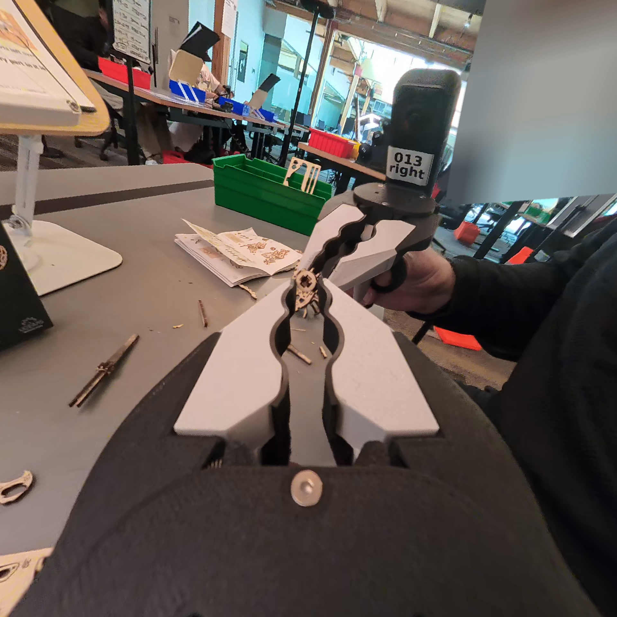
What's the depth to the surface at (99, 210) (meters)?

0.476 m

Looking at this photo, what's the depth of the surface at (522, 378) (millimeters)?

253 mm

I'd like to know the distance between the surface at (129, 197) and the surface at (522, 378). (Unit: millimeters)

728 mm

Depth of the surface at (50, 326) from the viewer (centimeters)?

25.5 cm

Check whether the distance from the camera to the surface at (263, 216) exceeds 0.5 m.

yes

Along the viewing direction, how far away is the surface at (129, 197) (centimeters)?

55.2 cm

